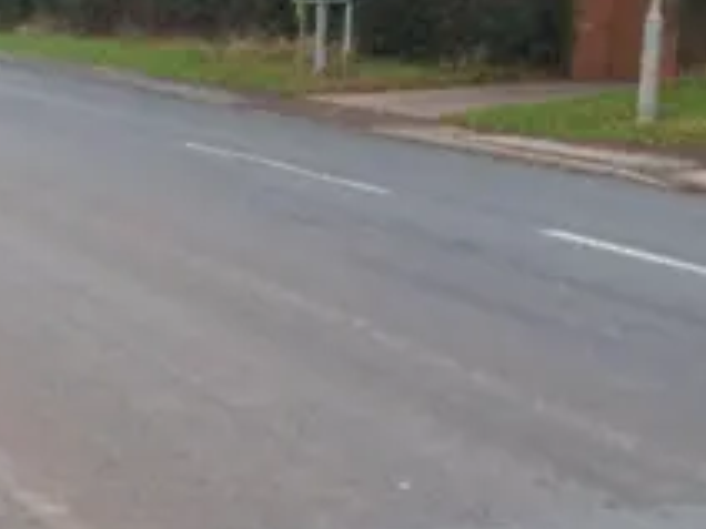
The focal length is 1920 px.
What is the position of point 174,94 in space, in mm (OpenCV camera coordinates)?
(-2767, -2637, 29670)

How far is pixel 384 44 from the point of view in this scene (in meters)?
33.0

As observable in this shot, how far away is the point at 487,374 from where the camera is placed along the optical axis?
8515 millimetres

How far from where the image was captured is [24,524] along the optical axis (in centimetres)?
599

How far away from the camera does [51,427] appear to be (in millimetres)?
7237

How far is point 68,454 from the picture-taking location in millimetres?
6848

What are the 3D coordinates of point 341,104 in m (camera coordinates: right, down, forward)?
(-0.17, -2.28, 27.44)

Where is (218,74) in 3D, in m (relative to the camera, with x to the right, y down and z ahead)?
(-2.31, -3.25, 32.72)

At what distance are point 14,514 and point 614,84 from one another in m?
23.5

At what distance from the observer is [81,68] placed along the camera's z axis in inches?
1417

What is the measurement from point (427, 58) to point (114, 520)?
86.8 ft

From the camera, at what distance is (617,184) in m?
18.5

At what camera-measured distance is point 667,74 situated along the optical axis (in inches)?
1113

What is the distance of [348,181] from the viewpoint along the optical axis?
16854mm
